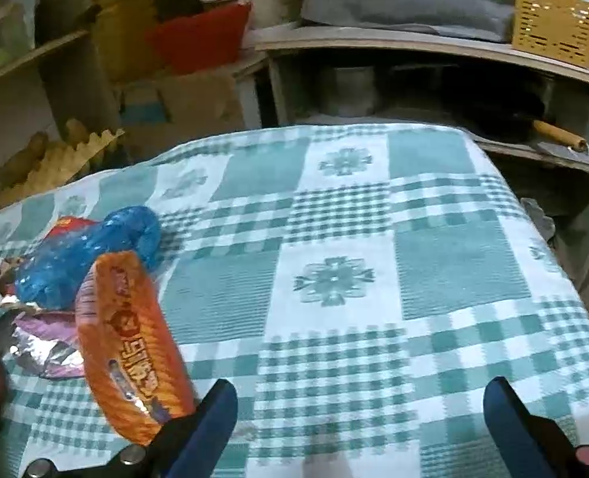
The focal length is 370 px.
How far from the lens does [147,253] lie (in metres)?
0.253

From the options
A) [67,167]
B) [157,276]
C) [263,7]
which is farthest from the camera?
[263,7]

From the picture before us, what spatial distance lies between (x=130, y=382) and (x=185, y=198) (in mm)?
200

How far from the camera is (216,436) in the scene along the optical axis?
9.2 cm

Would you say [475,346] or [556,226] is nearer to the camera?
[475,346]

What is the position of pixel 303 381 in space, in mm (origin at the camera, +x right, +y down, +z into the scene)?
(3, 71, 174)

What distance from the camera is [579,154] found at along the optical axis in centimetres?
56.2

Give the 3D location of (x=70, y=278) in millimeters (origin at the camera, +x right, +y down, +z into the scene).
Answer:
(-151, 21, 210)

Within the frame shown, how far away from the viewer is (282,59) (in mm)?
690

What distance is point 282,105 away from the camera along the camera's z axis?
0.736 m

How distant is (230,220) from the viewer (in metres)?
0.296

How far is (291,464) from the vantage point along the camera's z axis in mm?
141

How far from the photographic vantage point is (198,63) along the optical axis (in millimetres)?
686

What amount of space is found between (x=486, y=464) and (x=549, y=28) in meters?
0.672

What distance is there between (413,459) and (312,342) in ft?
0.274

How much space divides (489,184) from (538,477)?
26.8 centimetres

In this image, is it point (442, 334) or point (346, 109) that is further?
point (346, 109)

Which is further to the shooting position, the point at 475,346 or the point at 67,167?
the point at 67,167

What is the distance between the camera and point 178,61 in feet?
2.262

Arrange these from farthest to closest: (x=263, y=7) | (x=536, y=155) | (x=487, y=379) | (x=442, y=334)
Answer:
(x=263, y=7) → (x=536, y=155) → (x=442, y=334) → (x=487, y=379)

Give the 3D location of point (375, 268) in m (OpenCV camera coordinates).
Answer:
(0.051, 0.018, 0.226)

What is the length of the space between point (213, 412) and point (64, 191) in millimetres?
425

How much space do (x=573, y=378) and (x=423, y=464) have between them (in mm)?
92
